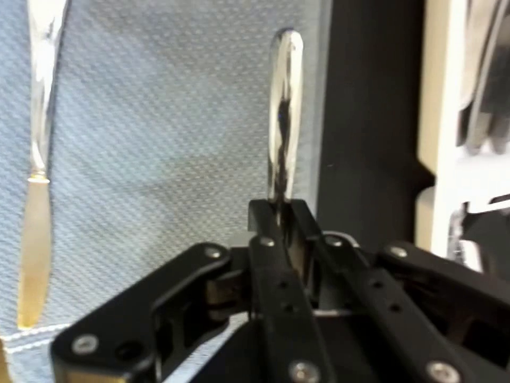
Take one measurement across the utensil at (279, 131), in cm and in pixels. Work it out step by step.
Actual span ≈ 1.3 cm
Edges: (268, 131), (299, 131)
Span in the image = 299 - 268 = 31 px
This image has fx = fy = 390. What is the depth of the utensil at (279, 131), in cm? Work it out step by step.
Depth = focal length × actual span / span in the image = 390 × 1.3 / 31 = 16.4 cm
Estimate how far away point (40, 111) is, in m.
0.209
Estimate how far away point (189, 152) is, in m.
0.229
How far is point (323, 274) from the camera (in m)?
0.121
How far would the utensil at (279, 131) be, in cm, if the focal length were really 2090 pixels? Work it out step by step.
Depth = focal length × actual span / span in the image = 2090 × 1.3 / 31 = 87.6 cm
